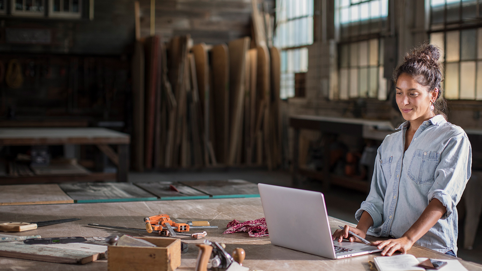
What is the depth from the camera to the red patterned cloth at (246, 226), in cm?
198.6
